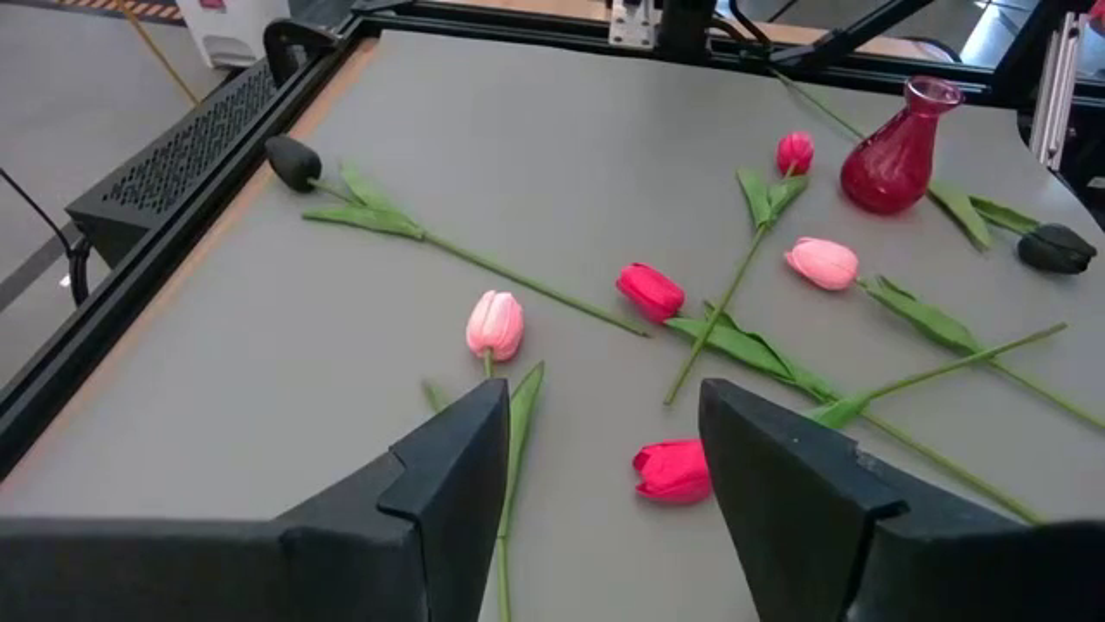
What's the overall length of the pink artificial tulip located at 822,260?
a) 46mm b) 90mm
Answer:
a)
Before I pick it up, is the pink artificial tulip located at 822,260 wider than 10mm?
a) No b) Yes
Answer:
b)
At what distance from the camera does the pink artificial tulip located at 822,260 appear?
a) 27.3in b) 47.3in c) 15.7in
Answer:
c)
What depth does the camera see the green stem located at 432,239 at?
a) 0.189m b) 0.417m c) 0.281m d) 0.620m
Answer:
b)
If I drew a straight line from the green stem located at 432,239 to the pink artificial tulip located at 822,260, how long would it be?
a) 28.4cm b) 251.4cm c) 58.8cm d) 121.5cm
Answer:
a)
